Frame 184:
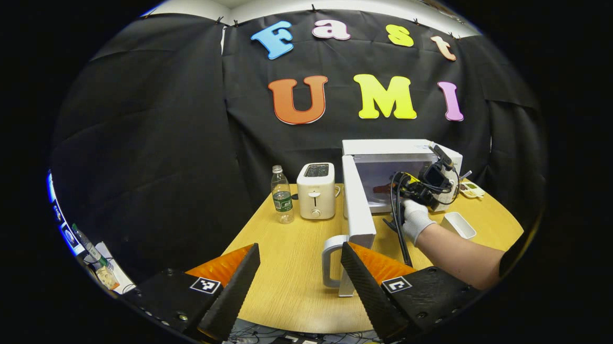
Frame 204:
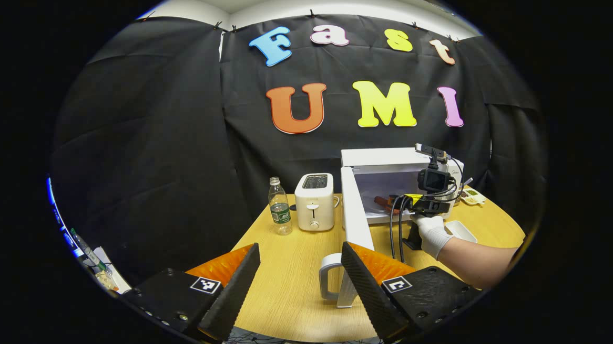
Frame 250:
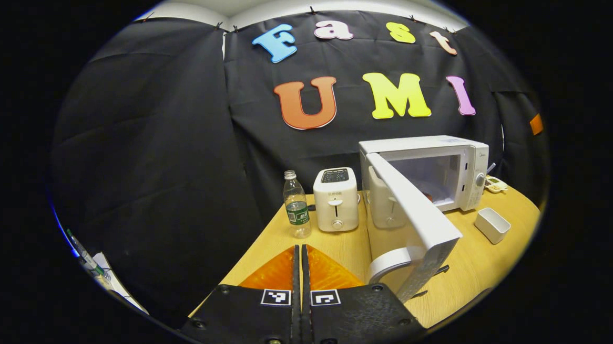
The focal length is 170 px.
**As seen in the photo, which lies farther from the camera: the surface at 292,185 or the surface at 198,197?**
The surface at 198,197

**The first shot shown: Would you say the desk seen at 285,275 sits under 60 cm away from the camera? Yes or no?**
Yes

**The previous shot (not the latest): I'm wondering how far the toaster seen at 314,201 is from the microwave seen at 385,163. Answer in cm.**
Roughly 24.1 cm

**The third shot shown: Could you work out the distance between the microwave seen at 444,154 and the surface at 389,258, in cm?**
Roughly 39.4 cm

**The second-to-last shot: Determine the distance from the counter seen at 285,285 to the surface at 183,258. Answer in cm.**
Roughly 63.9 cm

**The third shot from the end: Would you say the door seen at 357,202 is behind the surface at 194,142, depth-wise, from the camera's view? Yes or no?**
No

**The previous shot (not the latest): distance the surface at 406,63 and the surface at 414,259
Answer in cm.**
Roughly 108.3 cm

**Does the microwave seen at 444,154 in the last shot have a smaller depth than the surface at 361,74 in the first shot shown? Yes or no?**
Yes

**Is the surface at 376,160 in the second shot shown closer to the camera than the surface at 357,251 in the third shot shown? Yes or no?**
No

